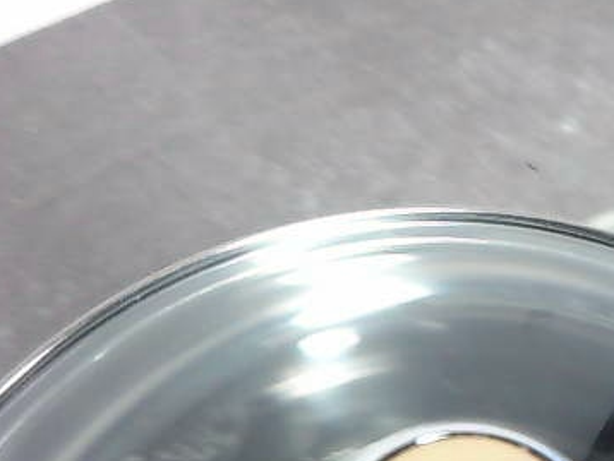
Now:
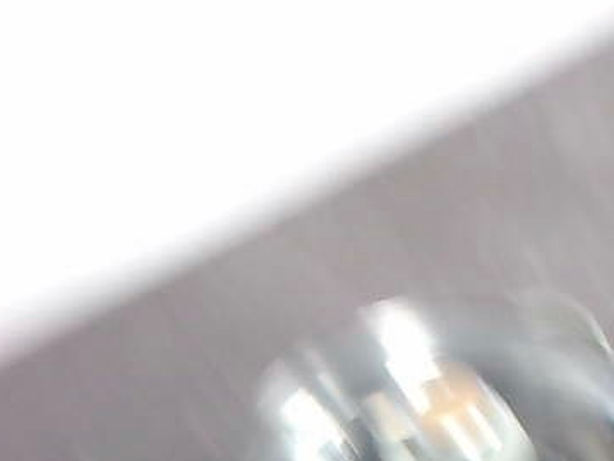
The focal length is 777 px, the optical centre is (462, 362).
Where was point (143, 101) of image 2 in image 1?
out of view
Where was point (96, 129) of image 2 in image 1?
out of view
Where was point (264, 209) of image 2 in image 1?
out of view
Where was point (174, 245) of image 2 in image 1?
out of view
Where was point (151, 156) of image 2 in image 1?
out of view
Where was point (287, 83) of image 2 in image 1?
out of view
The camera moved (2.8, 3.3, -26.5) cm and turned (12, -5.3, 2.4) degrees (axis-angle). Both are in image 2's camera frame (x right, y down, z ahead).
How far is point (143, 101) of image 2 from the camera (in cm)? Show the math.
Match in image 1: out of view, so can't triangulate
Depth: about 69.8 cm
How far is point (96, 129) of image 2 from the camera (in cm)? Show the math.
Match in image 1: out of view, so can't triangulate
Depth: about 68.5 cm
